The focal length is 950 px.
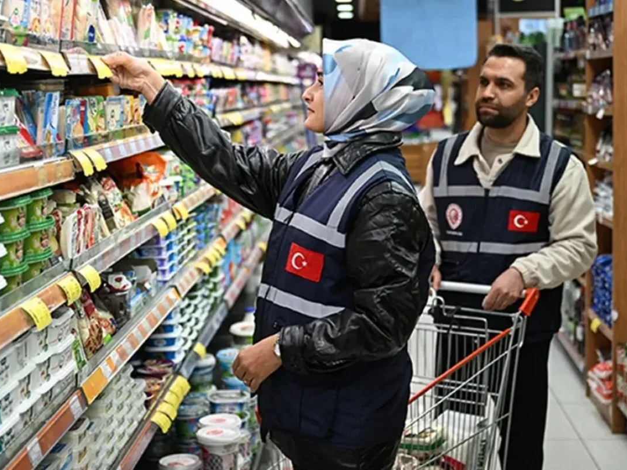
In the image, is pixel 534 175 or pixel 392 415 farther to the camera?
pixel 534 175

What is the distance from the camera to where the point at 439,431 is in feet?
9.84

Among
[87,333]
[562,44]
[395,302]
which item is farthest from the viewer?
[562,44]

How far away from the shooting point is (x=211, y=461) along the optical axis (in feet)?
12.5

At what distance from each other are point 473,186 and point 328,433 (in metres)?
1.58

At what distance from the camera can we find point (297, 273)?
239 cm

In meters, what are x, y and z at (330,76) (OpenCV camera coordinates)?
(0.04, -0.40, 2.38)

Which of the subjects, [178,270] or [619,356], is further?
[619,356]

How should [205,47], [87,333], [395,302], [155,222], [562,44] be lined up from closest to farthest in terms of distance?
[395,302] → [87,333] → [155,222] → [205,47] → [562,44]

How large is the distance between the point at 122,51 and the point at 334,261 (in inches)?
38.7

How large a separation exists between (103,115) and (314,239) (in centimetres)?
99

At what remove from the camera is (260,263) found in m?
7.36

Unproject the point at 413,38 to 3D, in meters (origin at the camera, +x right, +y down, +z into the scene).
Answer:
(0.86, -1.70, 8.19)

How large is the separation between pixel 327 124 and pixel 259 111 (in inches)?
173

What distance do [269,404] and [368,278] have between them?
469 mm

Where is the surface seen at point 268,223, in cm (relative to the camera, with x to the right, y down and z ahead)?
(-37, -9, 787)

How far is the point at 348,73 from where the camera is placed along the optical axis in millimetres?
2355

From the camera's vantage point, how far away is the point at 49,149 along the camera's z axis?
8.07ft

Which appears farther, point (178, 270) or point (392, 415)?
point (178, 270)

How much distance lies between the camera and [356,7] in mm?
17856

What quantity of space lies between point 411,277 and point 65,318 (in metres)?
0.92

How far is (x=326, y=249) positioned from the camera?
235 centimetres

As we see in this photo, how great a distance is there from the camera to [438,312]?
11.9ft
